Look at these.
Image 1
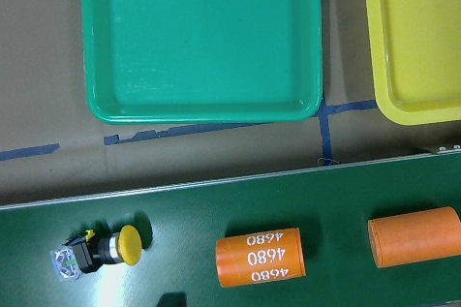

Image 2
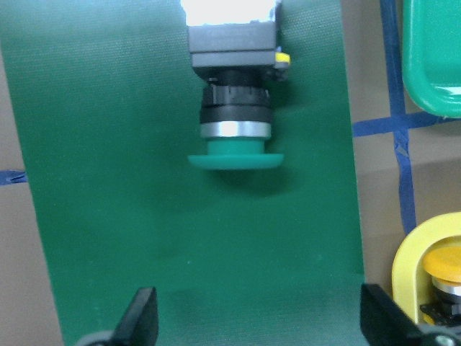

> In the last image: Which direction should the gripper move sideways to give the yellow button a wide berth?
left
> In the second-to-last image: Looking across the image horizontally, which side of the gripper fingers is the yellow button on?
left
